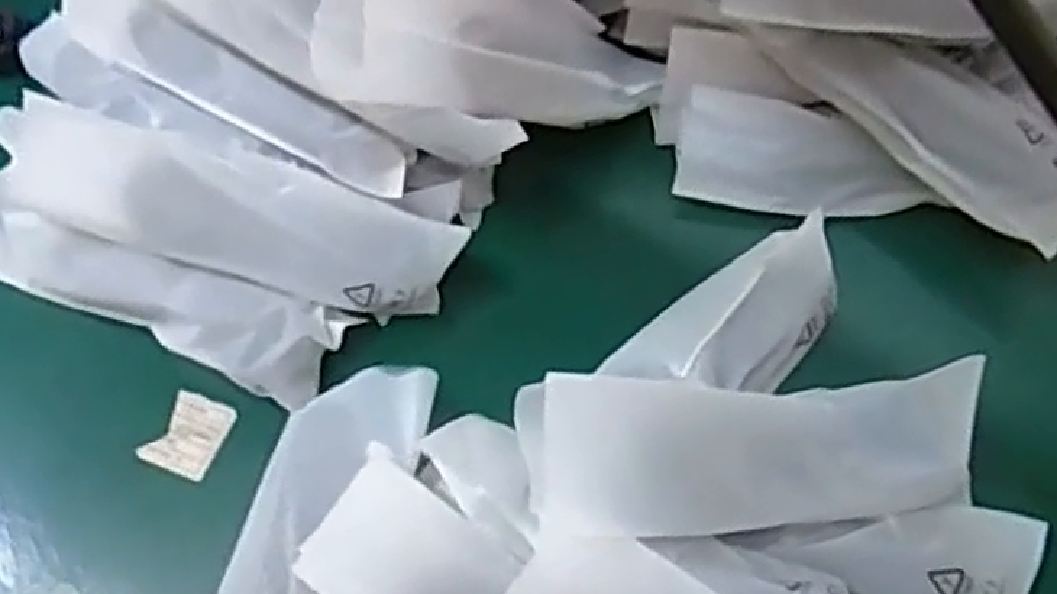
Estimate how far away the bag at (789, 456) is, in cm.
33.3
